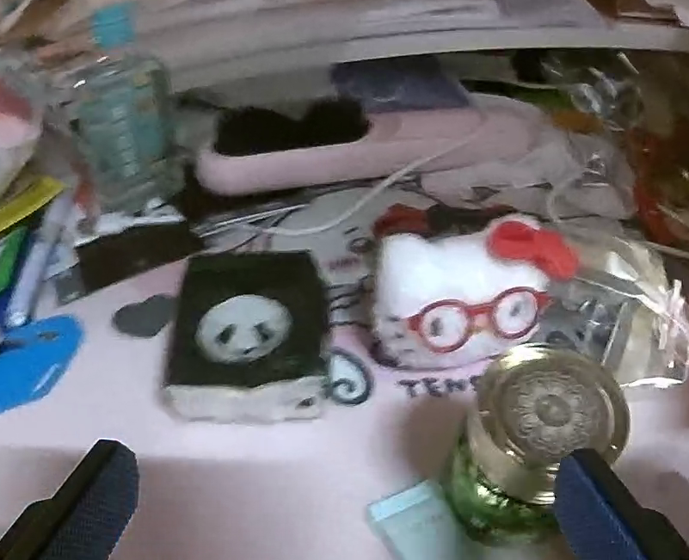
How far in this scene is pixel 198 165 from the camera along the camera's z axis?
0.27 metres

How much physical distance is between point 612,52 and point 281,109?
0.22m

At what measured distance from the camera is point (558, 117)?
0.33m

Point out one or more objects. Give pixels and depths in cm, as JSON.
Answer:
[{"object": "green jar", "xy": [521, 464], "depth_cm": 11.8}]

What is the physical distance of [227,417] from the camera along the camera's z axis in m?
0.17

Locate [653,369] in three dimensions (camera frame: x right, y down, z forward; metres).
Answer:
(0.119, 0.033, 0.176)

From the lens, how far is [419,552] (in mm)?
138

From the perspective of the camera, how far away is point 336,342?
0.21 metres

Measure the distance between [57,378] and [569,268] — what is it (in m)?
0.20

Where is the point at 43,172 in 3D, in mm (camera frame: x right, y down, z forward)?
(-184, -68, 283)

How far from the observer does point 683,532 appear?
0.458 ft

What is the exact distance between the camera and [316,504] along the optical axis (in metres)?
0.16

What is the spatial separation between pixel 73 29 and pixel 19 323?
215 mm

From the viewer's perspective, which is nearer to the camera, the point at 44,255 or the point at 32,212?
the point at 44,255

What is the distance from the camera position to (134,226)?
260 millimetres

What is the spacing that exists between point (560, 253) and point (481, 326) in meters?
0.04

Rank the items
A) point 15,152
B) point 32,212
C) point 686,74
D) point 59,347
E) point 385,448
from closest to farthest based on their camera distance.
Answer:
point 385,448 → point 59,347 → point 15,152 → point 32,212 → point 686,74

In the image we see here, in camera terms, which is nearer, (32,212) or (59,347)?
(59,347)
